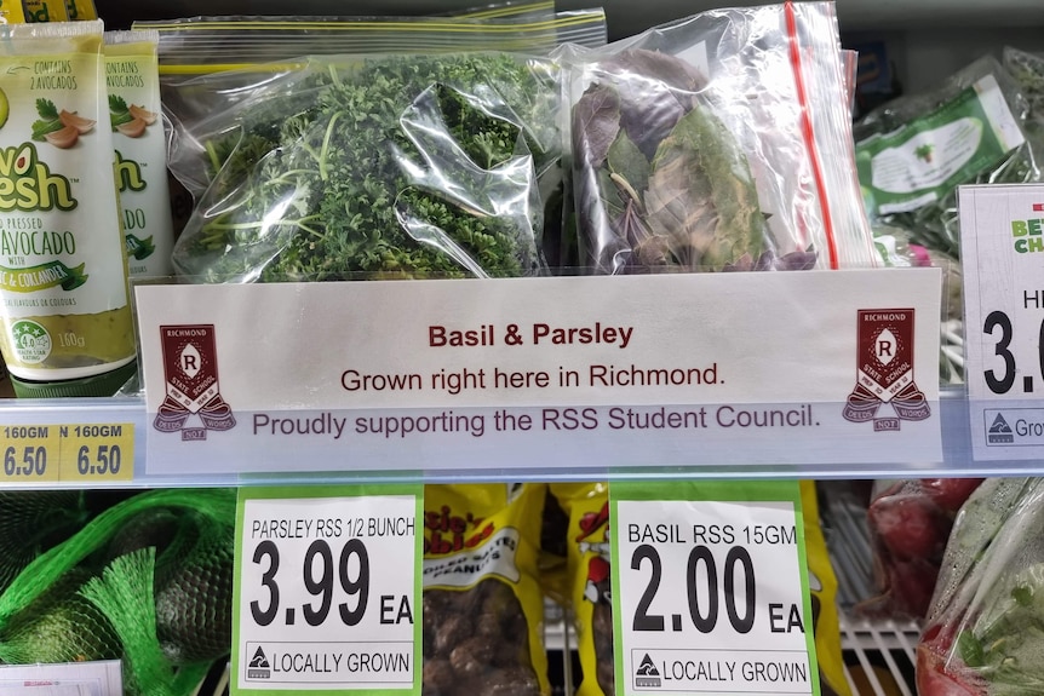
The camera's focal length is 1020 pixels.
Which is nearer to the camera, would you say: the white shelf sign seen at [543, 372] or the resealable zip-lock bag seen at [284, 42]? Answer in a sentence.
Answer: The white shelf sign is nearer.
Out of the spot at [449, 1] and the spot at [95, 360], which is closer in? Tell me briefly.
Answer: the spot at [95, 360]
What depth would a depth sensor at the camera report for the school crest logo seen at [191, 383]? Answer in a sentence.
Answer: I'd estimate 370 millimeters.
From the spot at [95, 360], how far is the school crest logo seen at [191, 383]? Tell me briefly.
Answer: Around 48 millimeters.
For this image, determine the depth of the spot at [735, 496]. Tell me briefly.
Answer: 410 millimeters from the camera.
